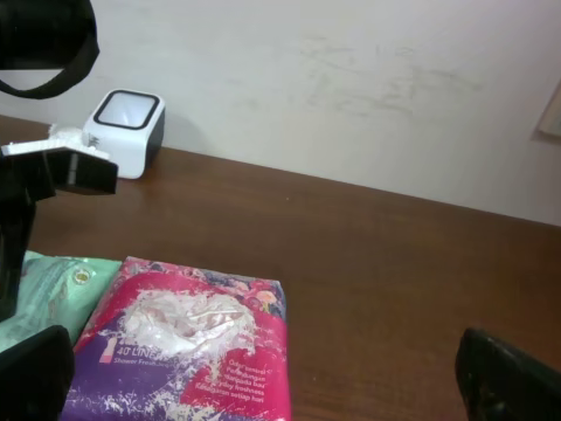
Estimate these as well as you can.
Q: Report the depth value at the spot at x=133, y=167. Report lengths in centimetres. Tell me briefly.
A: Roughly 49.9 cm.
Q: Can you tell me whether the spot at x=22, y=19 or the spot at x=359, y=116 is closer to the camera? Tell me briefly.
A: The spot at x=22, y=19, by the look of it.
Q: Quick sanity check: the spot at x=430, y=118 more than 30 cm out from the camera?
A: yes
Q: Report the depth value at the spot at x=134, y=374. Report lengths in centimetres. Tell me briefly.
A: That's 20.3 cm.
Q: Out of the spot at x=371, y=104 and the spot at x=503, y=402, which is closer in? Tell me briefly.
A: The spot at x=503, y=402.
